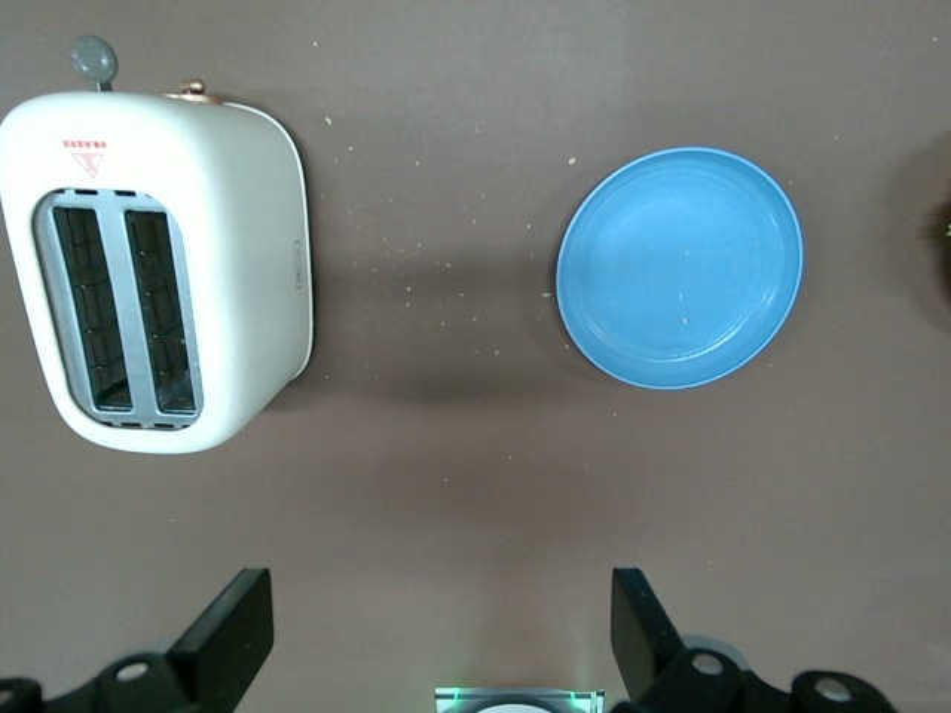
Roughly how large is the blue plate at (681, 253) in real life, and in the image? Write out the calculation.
Real size ≈ 19.8 cm
Edges: (589, 358), (770, 177)
Size in pixels = √((770 − 589)² + (358 − 177)²) = 256 px
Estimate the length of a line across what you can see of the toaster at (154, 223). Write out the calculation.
Real size ≈ 21.5 cm
Edges: (147, 96), (169, 452)
Size in pixels = √((169 − 147)² + (452 − 96)²) = 357 px
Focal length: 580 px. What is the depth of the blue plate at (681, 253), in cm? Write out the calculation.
Distance = focal length × real size / size in pixels = 580 × 19.8 / 256 = 44.9 cm
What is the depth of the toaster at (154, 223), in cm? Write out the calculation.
Distance = focal length × real size / size in pixels = 580 × 21.5 / 357 = 34.9 cm
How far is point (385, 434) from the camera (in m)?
0.551
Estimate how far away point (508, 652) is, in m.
0.642
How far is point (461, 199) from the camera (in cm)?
47.3
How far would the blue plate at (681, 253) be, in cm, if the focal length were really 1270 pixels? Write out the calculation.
Distance = focal length × real size / size in pixels = 1270 × 19.8 / 256 = 98.2 cm
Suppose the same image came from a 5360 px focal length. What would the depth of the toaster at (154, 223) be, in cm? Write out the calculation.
Distance = focal length × real size / size in pixels = 5360 × 21.5 / 357 = 322.8 cm
